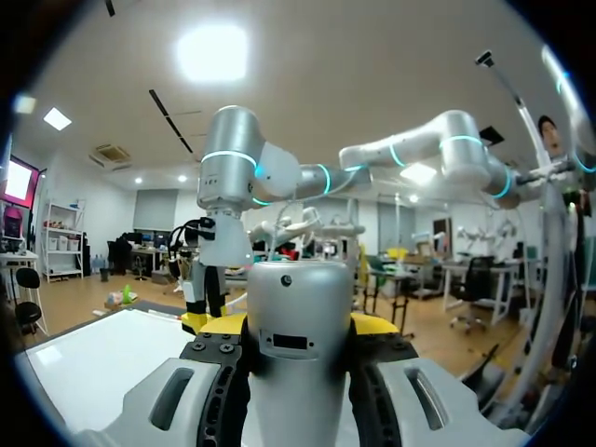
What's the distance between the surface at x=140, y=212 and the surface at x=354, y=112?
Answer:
5.62 metres
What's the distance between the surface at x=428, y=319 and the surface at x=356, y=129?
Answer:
2.86 metres
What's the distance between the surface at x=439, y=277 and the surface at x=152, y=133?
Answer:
6.02 metres
